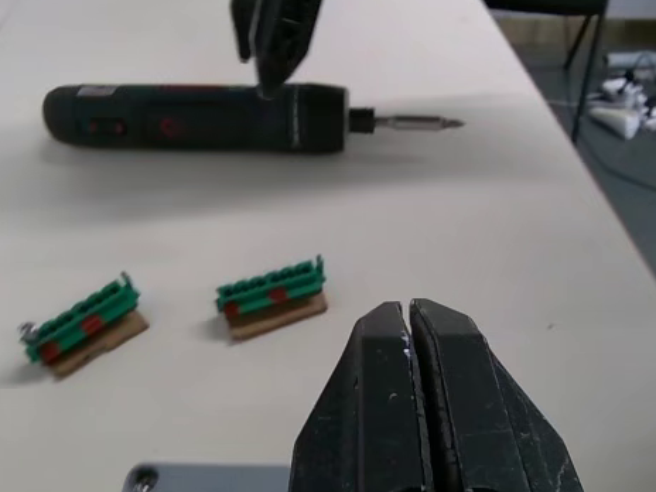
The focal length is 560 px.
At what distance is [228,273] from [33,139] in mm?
169

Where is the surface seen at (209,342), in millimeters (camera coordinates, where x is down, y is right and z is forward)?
(39, -47, 224)

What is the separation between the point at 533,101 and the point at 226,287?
0.240m

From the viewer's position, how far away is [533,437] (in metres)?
0.061

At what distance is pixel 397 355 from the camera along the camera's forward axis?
73mm

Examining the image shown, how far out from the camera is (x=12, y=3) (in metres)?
0.492

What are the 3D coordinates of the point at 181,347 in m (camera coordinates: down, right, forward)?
(0.041, -0.059, 0.223)

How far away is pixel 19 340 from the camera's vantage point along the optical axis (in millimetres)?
227

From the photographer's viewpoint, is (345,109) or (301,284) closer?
(301,284)

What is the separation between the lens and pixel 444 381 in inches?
2.65

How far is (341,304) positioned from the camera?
0.235 meters

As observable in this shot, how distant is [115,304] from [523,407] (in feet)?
0.634

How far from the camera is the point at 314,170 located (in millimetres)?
303

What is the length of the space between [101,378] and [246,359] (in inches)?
2.20

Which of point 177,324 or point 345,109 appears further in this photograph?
point 345,109

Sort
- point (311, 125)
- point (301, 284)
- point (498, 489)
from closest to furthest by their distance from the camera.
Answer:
point (498, 489) < point (301, 284) < point (311, 125)

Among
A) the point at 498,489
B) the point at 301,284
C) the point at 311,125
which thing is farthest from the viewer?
the point at 311,125

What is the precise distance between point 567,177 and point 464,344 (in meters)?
0.255

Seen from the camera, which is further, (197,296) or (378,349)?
(197,296)

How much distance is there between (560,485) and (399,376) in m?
0.022

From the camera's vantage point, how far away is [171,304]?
23.8 centimetres

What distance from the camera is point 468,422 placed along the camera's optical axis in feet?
0.204

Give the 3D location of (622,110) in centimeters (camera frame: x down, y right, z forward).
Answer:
(-32.8, 71.7, 132.3)
